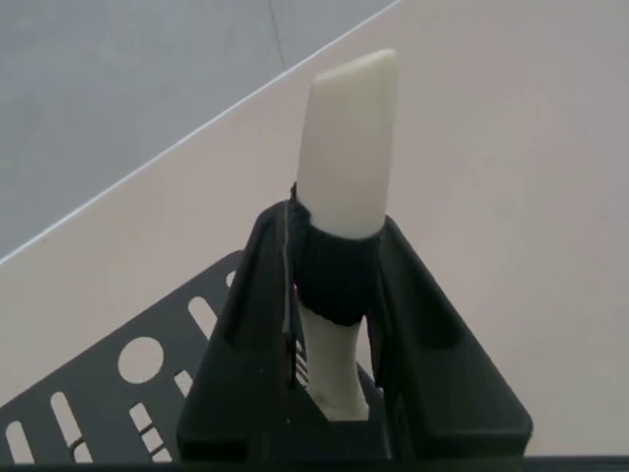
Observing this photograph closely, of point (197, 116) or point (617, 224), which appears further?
point (197, 116)

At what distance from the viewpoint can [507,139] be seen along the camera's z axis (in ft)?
1.67

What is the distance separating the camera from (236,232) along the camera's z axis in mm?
507

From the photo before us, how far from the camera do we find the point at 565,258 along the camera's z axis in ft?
1.38

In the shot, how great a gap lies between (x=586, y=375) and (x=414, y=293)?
34.5 cm

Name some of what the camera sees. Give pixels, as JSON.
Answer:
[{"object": "white utensil", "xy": [347, 131]}]

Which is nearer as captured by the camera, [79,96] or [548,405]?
[548,405]

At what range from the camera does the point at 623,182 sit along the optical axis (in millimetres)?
463

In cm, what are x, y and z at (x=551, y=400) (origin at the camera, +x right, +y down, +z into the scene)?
(18.5, 12.9, 33.9)

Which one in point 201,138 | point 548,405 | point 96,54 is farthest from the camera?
point 201,138

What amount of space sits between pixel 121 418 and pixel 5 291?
462 millimetres

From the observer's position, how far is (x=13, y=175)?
0.47 metres

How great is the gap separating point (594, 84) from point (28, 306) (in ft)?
2.22

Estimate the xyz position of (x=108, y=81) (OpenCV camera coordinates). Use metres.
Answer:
(-0.244, -0.182, 0.491)

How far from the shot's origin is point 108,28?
1.518 feet

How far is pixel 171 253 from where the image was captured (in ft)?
1.64

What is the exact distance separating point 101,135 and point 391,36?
45.9cm

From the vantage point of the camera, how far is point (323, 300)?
0.307 feet
